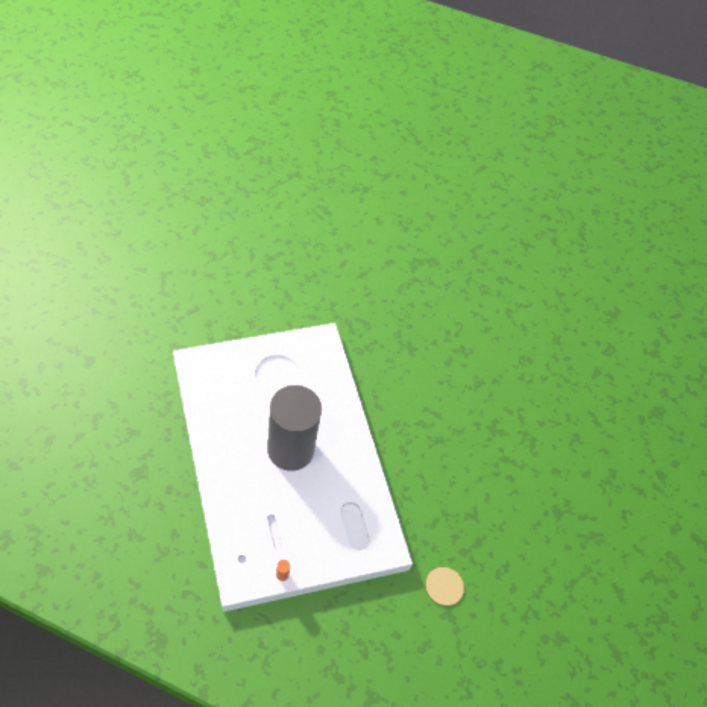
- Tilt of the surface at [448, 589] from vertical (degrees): 90°
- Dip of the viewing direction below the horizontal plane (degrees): 57°
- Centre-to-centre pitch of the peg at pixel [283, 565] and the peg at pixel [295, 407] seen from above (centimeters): 8 centimeters
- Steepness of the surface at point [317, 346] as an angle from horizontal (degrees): 0°
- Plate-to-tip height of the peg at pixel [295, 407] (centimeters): 6 centimeters
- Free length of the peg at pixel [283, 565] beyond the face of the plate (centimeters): 2 centimeters
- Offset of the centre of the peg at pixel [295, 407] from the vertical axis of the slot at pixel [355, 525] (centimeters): 7 centimeters
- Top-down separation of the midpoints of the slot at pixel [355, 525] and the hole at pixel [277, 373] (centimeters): 12 centimeters
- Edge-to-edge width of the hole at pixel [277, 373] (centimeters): 3 centimeters
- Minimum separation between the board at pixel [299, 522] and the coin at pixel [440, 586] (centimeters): 1 centimeter
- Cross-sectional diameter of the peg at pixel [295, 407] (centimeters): 3 centimeters
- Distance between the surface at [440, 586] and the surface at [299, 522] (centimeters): 9 centimeters
